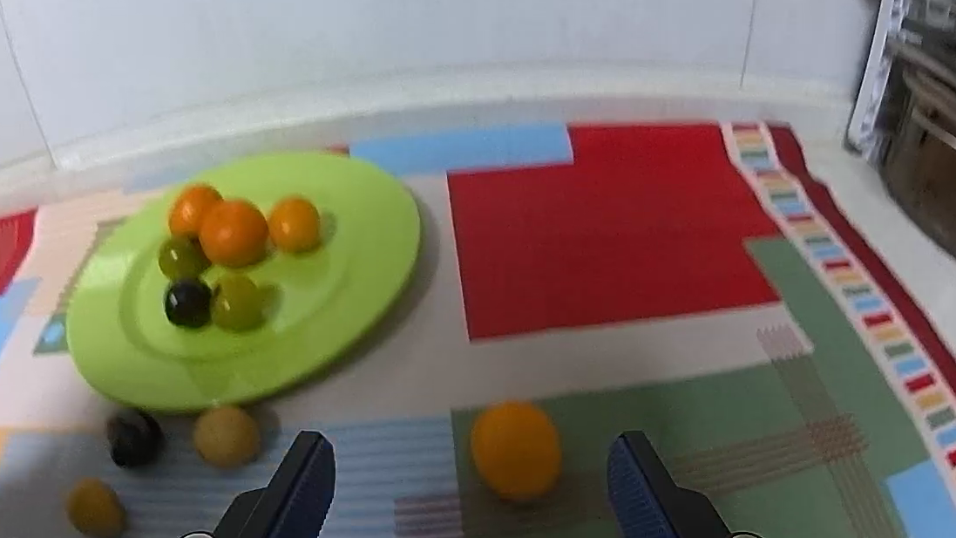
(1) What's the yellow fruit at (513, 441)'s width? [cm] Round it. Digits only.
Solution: 3
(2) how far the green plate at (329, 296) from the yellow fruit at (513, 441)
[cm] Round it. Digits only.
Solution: 13
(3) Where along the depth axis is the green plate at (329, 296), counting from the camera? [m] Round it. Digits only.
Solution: 0.27
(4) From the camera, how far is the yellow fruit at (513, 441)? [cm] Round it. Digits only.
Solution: 18
